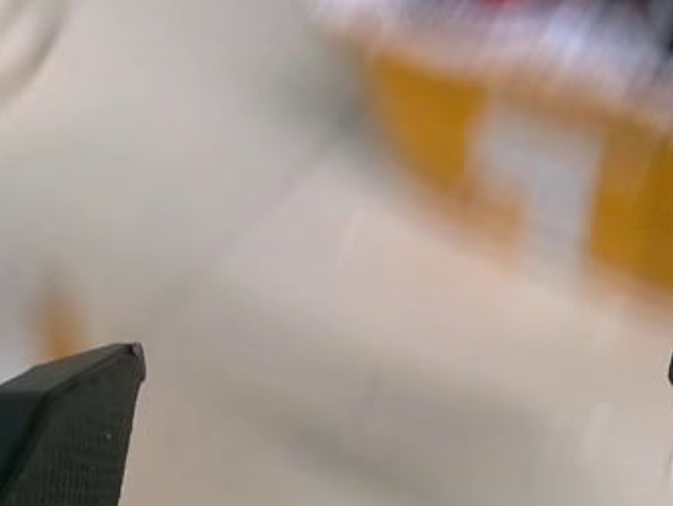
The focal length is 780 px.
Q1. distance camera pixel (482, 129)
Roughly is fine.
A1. The camera sees pixel (482, 129) at a depth of 0.25 metres.

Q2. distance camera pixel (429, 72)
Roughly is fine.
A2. The camera sees pixel (429, 72) at a depth of 0.24 metres.

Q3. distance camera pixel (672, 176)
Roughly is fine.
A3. The camera sees pixel (672, 176) at a depth of 0.21 metres.

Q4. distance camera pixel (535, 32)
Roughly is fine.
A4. The camera sees pixel (535, 32) at a depth of 0.22 metres.

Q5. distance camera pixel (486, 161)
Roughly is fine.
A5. The camera sees pixel (486, 161) at a depth of 0.26 metres.

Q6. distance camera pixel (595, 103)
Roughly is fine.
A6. The camera sees pixel (595, 103) at a depth of 0.20 metres.

